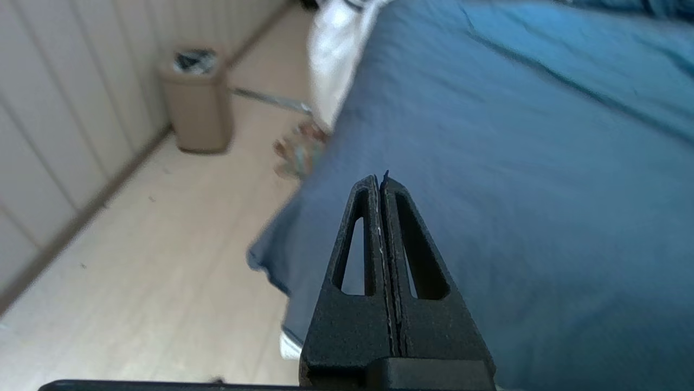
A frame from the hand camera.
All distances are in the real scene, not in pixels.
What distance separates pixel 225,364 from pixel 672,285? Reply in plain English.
Going straight from pixel 225,364 to pixel 672,285 covers 67.3cm.
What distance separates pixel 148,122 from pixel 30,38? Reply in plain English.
Going straight from pixel 148,122 to pixel 30,38 covers 33.2cm.
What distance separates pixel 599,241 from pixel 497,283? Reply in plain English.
Going straight from pixel 599,241 to pixel 497,283 covers 10.9cm.
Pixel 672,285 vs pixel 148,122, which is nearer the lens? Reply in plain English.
Of pixel 672,285 and pixel 148,122, the lower depth value goes to pixel 672,285.
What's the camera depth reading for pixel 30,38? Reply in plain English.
The depth of pixel 30,38 is 62.4cm.
